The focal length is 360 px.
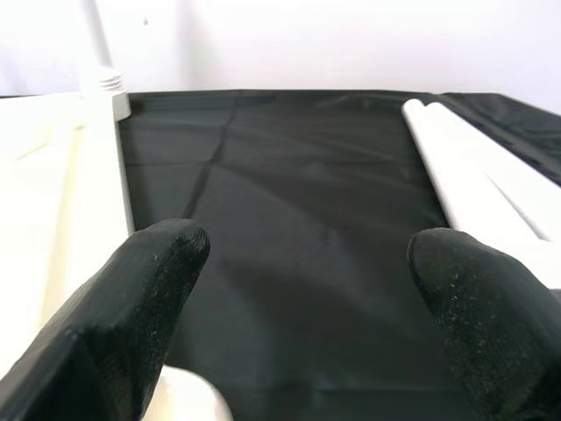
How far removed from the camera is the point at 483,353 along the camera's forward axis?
70 mm

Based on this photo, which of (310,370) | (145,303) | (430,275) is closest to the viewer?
(145,303)

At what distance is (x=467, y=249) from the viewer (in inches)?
3.08

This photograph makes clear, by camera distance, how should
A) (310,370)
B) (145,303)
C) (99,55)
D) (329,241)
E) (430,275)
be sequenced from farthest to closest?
(99,55), (329,241), (310,370), (430,275), (145,303)

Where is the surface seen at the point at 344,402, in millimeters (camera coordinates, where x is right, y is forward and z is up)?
(31, 170, -94)

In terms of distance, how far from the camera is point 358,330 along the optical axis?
201 millimetres

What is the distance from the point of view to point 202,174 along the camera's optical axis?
1.244 feet

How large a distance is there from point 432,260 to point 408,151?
13.95 inches

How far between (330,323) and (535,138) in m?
0.42

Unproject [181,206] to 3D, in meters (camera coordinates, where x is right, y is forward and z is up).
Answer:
(-0.092, 0.328, 0.000)

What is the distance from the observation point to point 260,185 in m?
0.36

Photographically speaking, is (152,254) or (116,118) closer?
(152,254)

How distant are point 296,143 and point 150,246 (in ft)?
1.27

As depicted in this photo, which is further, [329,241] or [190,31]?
[190,31]

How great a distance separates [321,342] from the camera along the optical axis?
196 millimetres

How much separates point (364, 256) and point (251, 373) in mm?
118

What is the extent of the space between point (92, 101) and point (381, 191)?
15.72 inches

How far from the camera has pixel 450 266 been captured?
0.262ft

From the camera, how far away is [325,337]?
0.20 m

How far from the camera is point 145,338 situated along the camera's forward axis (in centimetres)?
6.4

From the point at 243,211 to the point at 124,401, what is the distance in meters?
0.26

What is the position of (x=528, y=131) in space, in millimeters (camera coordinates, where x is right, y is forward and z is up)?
(335, 478, 101)

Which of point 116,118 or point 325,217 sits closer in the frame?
point 325,217
